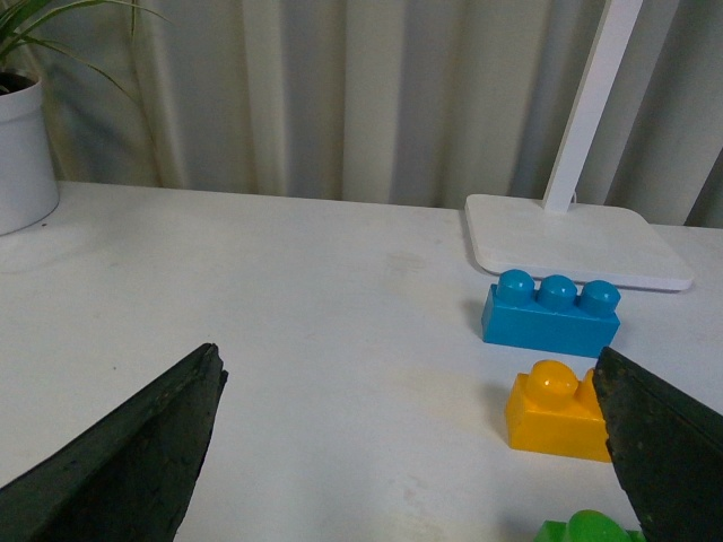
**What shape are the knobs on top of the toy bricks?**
They are rounded, like short stubs with domed tops.

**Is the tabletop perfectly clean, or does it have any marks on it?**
It has some faint smudges and a few small dark specks.

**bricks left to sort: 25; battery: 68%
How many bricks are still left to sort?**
25 bricks

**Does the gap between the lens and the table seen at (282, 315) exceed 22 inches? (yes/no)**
no

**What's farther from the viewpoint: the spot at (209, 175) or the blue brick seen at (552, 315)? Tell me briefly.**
The spot at (209, 175) is further.

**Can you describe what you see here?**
A white table stands in front of a pale grey curtain, with blue, orange and green toy bricks lined up on its right side. A potted plant sits at the back left, and a white stand with an upright post is at the back right. Two dark gripper fingers reach in from the lower corners.

